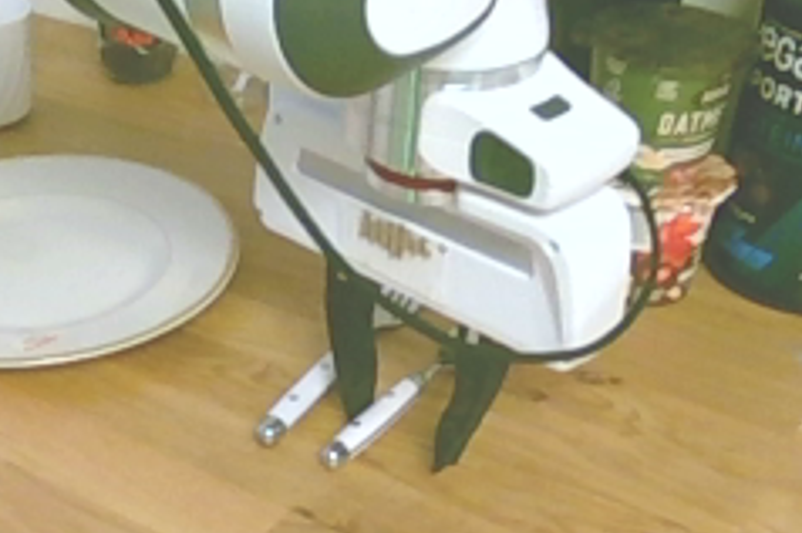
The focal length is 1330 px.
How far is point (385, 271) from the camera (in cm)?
63.2
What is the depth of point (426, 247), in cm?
60.6
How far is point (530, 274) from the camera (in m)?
0.569
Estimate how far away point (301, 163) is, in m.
0.645
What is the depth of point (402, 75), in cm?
47.7
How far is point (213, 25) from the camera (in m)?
0.472
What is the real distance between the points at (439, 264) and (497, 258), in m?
0.034
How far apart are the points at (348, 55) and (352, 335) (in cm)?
23.8
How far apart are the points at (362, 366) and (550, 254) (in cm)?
16.5
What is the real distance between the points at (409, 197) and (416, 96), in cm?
6.9
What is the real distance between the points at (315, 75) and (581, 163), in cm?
12.8
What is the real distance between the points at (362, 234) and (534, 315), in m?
0.099
